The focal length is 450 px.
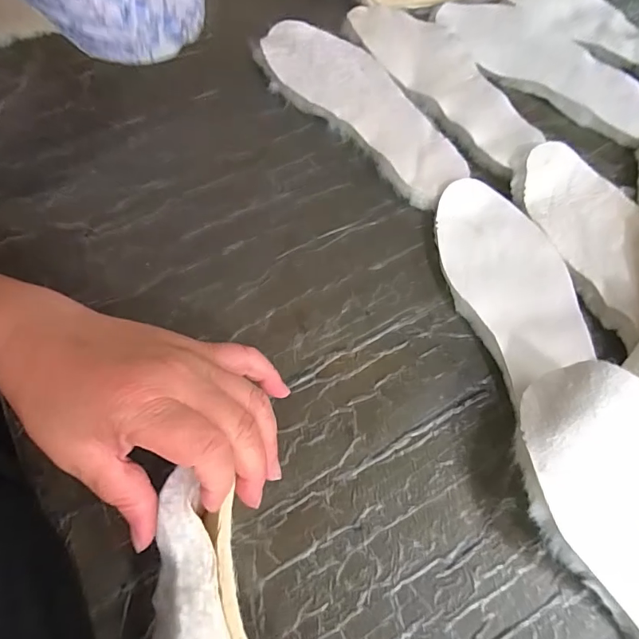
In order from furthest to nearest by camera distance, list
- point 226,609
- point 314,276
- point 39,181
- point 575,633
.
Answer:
point 39,181 → point 314,276 → point 575,633 → point 226,609

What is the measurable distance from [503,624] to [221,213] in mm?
375

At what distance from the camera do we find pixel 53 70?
0.50 metres

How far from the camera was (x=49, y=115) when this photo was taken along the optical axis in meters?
0.47

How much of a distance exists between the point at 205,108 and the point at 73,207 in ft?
0.55

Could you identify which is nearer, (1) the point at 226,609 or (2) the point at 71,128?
(1) the point at 226,609

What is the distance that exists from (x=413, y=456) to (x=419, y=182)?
23.5 cm

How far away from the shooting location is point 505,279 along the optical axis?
0.36 m

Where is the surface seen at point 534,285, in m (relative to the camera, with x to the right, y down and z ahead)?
(0.172, -0.027, 0.356)

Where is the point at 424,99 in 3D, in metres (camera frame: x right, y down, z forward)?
(0.107, -0.223, 0.463)

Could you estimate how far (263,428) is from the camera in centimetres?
23.7

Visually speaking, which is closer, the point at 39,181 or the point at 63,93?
the point at 39,181

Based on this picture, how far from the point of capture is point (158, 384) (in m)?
0.21

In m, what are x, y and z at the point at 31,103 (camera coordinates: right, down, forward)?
(-0.289, -0.217, 0.478)

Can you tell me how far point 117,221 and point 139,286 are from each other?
74mm

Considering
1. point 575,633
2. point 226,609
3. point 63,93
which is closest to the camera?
point 226,609

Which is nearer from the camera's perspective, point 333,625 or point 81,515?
point 333,625

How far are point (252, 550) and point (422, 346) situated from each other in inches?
7.45

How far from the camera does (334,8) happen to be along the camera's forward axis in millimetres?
527

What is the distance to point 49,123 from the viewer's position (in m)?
0.46

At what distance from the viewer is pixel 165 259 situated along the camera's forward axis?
0.39m

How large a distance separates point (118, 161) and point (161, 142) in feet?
0.15

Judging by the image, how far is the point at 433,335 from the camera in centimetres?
35.8
